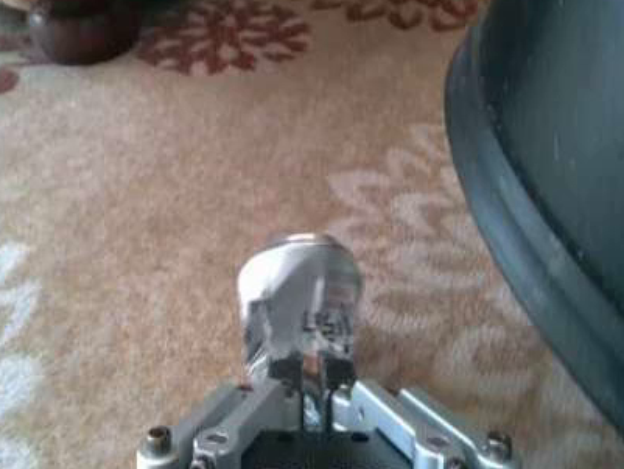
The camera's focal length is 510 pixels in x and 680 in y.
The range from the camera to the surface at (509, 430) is 0.242 m.
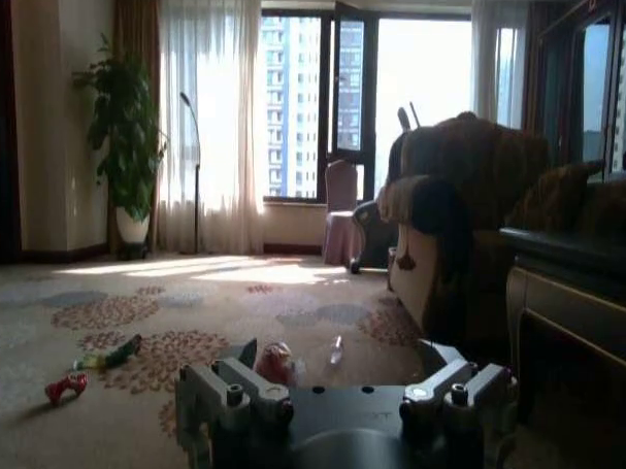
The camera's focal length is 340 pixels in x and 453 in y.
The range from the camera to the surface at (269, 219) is 4.121 m.
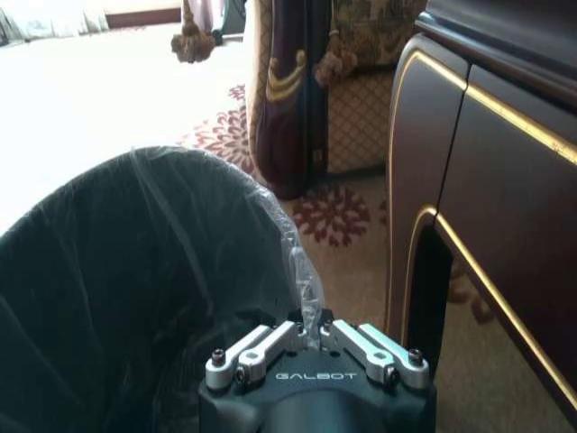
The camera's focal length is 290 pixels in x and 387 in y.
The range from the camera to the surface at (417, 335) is 0.372 m.
